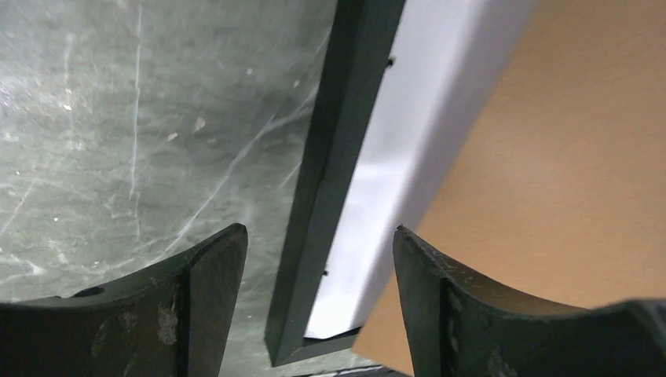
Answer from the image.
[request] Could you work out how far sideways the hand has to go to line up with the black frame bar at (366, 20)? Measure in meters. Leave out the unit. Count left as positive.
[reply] -0.020
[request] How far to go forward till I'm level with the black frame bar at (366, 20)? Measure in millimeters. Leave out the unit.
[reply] 61
